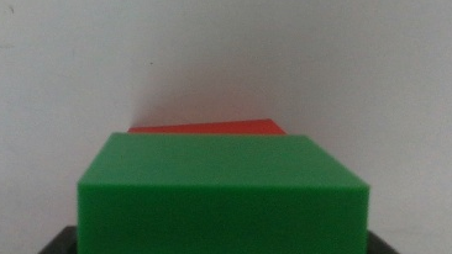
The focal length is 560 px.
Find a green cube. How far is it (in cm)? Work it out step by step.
Location: (222, 217)
Opposite edges: (78, 237), (366, 237)
Span in the image = 366 - 78 = 288 px
Real span ≈ 5.6 cm
Distance from the camera = focal length · real span / span in the image = 560 · 5.6 / 288 = 10.9 cm
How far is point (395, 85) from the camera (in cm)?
19.7
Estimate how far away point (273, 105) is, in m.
0.198
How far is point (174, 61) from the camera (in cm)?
19.4
